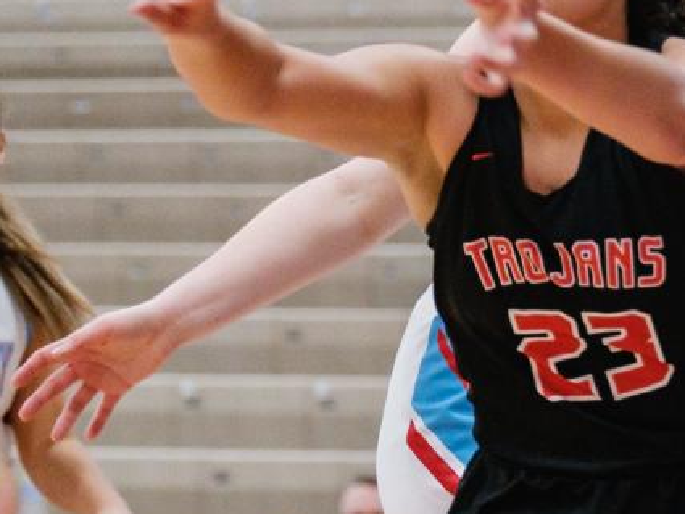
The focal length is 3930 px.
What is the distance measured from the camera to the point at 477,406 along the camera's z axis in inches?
205

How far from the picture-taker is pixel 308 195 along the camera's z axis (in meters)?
5.61

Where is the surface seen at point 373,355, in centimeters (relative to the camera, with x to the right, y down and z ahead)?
(13, 42, 1679)

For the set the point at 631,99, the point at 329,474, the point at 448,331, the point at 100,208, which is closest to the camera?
the point at 631,99

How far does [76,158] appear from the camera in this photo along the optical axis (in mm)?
19835

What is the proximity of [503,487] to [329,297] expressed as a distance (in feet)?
42.2

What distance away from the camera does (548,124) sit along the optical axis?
4924 mm

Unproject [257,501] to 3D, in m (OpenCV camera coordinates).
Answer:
(-0.34, 0.96, 15.47)

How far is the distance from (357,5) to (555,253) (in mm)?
17043

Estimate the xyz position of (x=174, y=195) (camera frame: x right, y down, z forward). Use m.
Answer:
(-0.80, -0.29, 18.72)

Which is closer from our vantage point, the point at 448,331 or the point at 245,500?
the point at 448,331

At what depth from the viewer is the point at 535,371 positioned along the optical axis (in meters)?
4.97

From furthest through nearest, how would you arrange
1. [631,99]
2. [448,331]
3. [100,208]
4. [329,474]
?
[100,208] > [329,474] > [448,331] > [631,99]

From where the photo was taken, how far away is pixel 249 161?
19.6 metres

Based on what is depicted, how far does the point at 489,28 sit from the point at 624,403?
1.06 m

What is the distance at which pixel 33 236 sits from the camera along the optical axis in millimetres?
8306

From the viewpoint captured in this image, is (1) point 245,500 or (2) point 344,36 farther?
(2) point 344,36

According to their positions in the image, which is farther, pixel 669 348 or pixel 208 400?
pixel 208 400

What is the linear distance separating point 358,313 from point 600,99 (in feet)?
43.0

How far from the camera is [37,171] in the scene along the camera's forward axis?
19750mm

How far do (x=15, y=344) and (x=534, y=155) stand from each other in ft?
10.7

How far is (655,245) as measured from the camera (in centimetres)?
480

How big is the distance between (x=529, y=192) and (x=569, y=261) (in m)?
0.12
